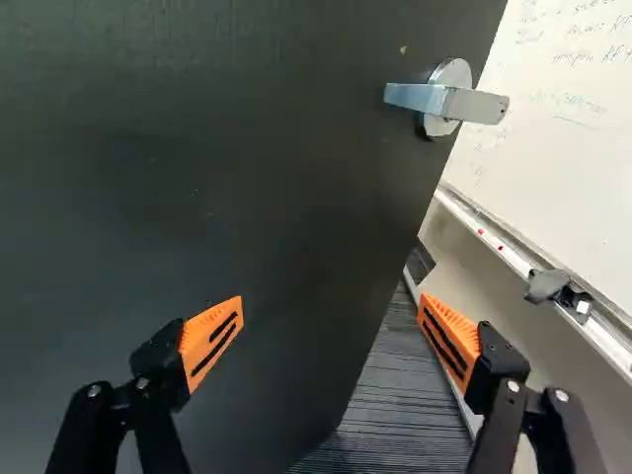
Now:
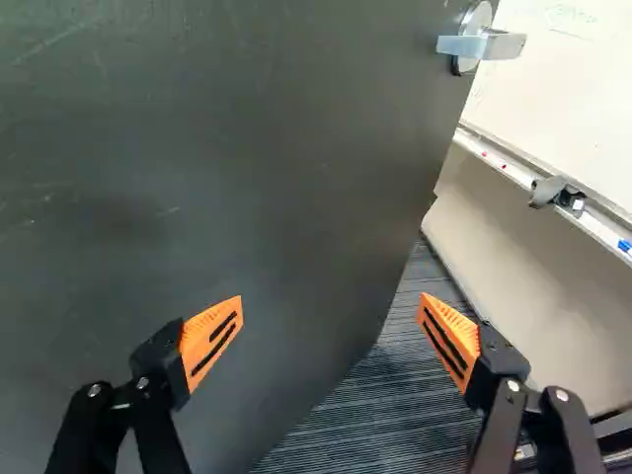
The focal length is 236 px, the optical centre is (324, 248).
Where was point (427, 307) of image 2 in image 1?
on the gripper
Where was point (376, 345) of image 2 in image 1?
[335, 433]
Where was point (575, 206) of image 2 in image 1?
[579, 309]
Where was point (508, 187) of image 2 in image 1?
[505, 273]
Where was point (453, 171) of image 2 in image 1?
[452, 241]
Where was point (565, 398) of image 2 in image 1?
on the gripper
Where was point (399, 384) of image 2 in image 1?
out of view
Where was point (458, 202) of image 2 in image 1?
[454, 275]
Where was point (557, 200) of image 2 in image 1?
[558, 298]
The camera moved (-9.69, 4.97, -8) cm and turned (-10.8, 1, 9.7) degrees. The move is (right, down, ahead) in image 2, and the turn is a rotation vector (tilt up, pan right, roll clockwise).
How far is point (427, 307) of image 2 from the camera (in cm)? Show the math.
Same point in image 1: it moves with the camera, so can't triangulate
Estimated depth ≈ 17.0 cm
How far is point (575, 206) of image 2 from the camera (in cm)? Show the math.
Same point in image 1: (579, 309)
Lens distortion: too large to triangulate
Estimated depth ≈ 60.3 cm
